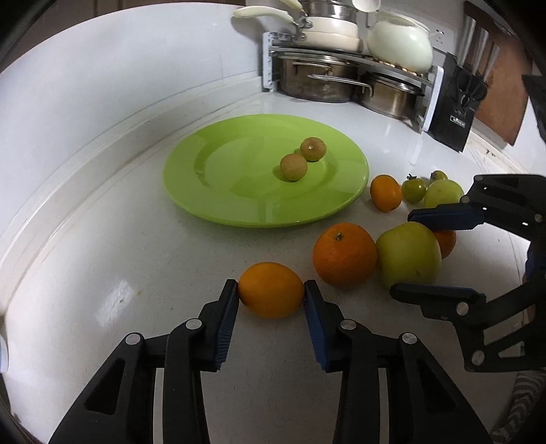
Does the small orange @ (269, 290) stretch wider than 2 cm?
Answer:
Yes.
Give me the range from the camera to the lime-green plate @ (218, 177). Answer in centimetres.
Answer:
Looks like 20.4 cm.
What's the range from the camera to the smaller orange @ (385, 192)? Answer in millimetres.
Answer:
It's 165 mm away.
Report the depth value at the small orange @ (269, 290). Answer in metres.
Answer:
That's 0.104 m.
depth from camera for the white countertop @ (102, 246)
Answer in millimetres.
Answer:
Roughly 156 mm from the viewpoint.
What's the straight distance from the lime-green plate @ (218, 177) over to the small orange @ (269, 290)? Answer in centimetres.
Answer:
I get 14.2 cm.
